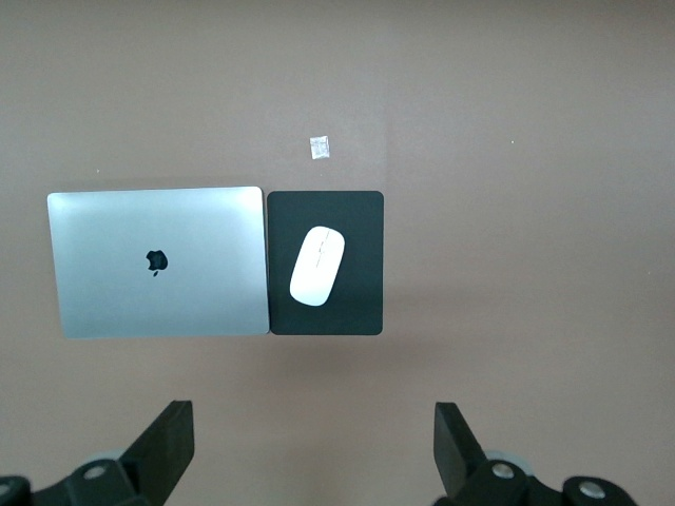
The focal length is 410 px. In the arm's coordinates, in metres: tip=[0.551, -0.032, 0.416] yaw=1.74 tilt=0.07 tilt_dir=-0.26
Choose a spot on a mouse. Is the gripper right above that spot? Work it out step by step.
Mouse: at (320, 257)
Spot straight below the gripper: (341, 258)
Offset right in the picture ≈ -0.029 m
Offset up in the picture ≈ 0.003 m
Picture right, in the arm's axes = (cos(yaw), sin(yaw)) = (cos(1.74), sin(1.74)) = (-0.168, 0.986)
Picture up, in the arm's axes = (-sin(yaw), cos(yaw)) = (-0.986, -0.168)
Move = offset right · picture right + offset up · picture up = -0.029 · (-0.168, 0.986) + 0.003 · (-0.986, -0.168) = (0.002, -0.029) m
Goal = tip + move = (0.551, -0.032) + (0.002, -0.029) = (0.553, -0.061) m
Length of the move = √(0.002² + (-0.029)²) = 0.029 m
Lined up (within 0.02 m)? 0.029 ≥ 0.02, so no
